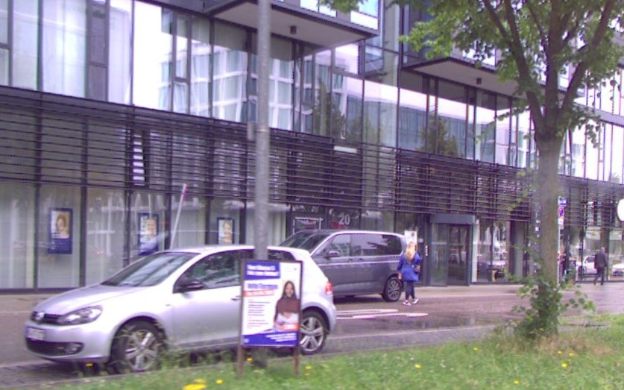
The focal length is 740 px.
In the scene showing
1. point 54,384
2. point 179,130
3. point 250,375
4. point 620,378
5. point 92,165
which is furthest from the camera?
point 179,130

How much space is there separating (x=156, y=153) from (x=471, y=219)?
13.7 metres

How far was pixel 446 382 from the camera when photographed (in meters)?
7.51

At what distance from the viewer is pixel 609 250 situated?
38.3 metres

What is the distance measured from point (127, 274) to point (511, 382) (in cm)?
503

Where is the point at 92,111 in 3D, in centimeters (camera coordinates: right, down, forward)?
(-589, -213, 1998)

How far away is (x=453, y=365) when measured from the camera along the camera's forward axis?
8.52 m

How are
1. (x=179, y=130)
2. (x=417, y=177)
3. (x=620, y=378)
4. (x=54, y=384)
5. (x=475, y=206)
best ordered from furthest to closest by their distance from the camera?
1. (x=475, y=206)
2. (x=417, y=177)
3. (x=179, y=130)
4. (x=620, y=378)
5. (x=54, y=384)

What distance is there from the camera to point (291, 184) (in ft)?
80.4

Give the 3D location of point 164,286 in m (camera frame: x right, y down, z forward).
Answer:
(-1.70, 1.01, 8.41)

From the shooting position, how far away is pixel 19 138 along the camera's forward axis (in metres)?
18.9

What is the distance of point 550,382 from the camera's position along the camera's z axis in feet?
23.1

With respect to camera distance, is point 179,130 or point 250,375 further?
point 179,130

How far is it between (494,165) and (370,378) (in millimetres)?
24709

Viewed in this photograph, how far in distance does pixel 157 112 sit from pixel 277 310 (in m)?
14.6

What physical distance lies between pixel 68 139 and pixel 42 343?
12.5 m

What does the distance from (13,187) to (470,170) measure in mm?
18561

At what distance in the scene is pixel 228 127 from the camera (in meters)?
22.4

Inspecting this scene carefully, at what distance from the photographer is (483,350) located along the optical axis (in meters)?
9.31

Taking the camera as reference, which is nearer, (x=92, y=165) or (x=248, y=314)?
(x=248, y=314)

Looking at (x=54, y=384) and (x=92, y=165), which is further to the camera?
(x=92, y=165)

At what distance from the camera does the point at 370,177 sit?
26288 millimetres

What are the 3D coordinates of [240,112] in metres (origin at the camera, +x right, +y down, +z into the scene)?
(-2.28, -2.48, 23.59)
